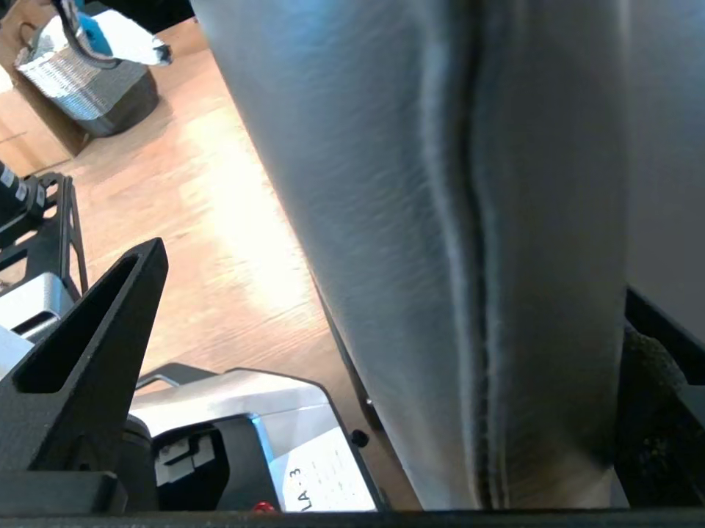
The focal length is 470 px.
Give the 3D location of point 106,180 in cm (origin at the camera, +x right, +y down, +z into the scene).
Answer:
(-86.7, -29.4, 158.6)

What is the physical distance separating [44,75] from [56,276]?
135.7cm

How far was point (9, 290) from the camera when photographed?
412 mm

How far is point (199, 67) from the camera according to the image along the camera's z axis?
201.0 centimetres

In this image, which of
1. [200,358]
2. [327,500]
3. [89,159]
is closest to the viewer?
[327,500]

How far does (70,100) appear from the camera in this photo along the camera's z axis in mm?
1483

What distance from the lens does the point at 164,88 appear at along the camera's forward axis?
1.967 m

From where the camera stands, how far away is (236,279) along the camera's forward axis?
1107mm

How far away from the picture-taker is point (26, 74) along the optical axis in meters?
1.390

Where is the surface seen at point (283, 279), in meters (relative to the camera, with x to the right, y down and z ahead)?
(-0.161, 0.035, 1.070)

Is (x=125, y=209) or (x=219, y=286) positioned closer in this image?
(x=219, y=286)

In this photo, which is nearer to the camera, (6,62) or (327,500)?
(327,500)

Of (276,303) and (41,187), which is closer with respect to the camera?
(41,187)

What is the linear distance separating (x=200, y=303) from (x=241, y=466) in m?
0.592

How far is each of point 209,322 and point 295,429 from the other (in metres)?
0.544

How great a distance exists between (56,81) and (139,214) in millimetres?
530

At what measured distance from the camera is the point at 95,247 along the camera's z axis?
1.346m

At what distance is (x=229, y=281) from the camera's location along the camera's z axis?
3.638ft

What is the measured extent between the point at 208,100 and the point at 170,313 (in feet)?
3.349

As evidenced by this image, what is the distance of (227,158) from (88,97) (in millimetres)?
533

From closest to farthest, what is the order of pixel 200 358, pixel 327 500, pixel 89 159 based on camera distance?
pixel 327 500 → pixel 200 358 → pixel 89 159

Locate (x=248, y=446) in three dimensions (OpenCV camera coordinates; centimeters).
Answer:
(-12.7, 22.2, 56.1)

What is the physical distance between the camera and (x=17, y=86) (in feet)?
4.497
